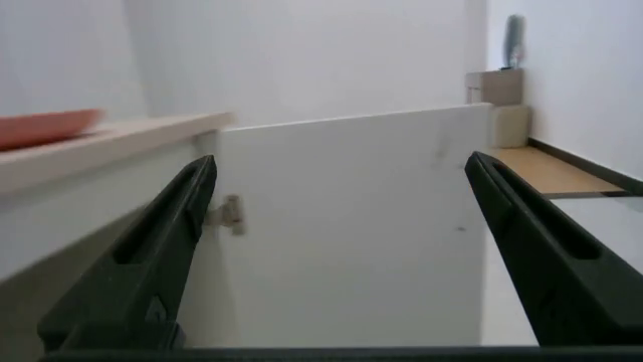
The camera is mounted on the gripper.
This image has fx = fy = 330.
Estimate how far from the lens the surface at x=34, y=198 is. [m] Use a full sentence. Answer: From where the picture was taken, the surface at x=34, y=198 is about 0.241 m away.
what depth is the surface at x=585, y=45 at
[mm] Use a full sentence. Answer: The distance between the lens and the surface at x=585, y=45 is 2023 mm.
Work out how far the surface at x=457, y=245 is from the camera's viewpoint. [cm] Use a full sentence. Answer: Looking through the camera, the surface at x=457, y=245 is about 45.7 cm away.
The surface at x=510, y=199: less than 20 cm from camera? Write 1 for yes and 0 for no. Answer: 1
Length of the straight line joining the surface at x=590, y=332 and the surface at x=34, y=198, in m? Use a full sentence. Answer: The surface at x=590, y=332 and the surface at x=34, y=198 are 0.321 m apart.
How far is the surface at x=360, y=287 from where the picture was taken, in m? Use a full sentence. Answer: Looking through the camera, the surface at x=360, y=287 is about 0.484 m away.
